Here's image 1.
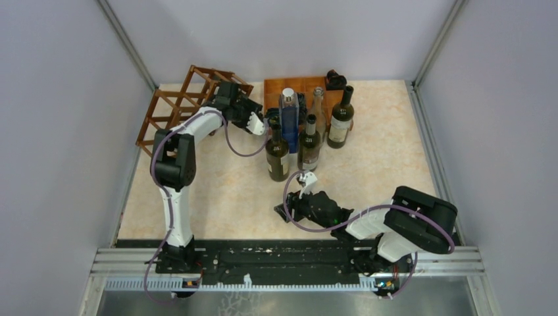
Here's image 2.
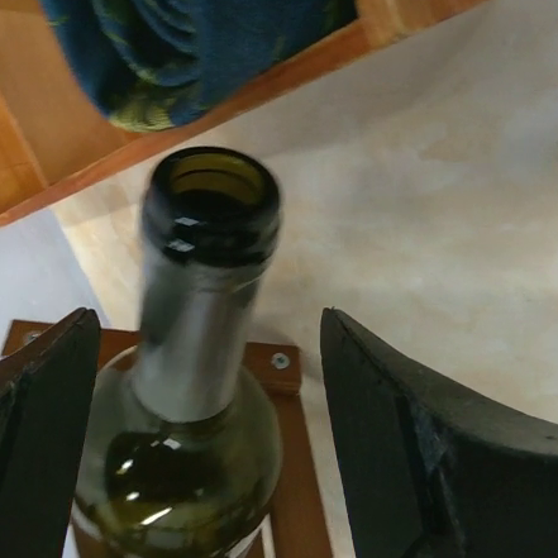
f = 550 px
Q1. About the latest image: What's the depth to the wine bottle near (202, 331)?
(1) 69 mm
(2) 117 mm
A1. (2)

